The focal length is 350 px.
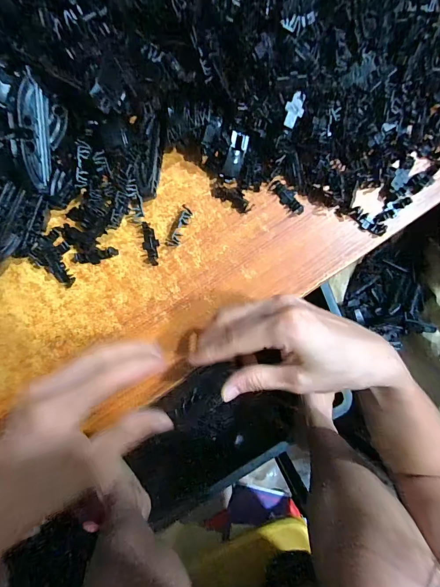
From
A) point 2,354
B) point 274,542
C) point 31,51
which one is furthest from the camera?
point 274,542

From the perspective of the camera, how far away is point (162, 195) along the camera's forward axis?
11.73 inches

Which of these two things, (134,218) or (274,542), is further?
(274,542)

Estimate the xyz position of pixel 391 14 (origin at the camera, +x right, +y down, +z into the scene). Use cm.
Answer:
(13.6, -22.2, 27.4)

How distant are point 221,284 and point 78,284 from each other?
12.0 centimetres

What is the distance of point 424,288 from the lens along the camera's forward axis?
81.9 centimetres

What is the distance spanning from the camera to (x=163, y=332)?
0.290m

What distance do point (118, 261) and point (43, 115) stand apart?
116 millimetres

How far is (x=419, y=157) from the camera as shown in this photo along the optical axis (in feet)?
1.006

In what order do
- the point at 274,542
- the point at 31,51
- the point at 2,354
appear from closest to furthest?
1. the point at 31,51
2. the point at 2,354
3. the point at 274,542

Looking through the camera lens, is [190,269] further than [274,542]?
No

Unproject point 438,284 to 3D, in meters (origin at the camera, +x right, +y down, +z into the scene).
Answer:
(0.518, -0.020, 0.817)

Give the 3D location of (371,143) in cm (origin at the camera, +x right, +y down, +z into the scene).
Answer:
(12.6, -12.5, 28.9)

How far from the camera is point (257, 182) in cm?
29.5

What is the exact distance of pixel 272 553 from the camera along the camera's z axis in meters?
0.471

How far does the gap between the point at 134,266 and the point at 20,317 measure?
0.102 meters

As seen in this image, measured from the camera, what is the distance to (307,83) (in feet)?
0.834

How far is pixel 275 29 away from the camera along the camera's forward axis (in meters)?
0.236

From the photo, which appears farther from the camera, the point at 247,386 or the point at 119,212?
the point at 119,212

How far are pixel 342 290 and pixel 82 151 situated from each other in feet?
2.281

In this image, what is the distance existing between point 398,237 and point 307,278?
2.090 feet

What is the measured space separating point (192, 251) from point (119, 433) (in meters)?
0.156

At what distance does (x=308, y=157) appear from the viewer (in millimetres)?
288
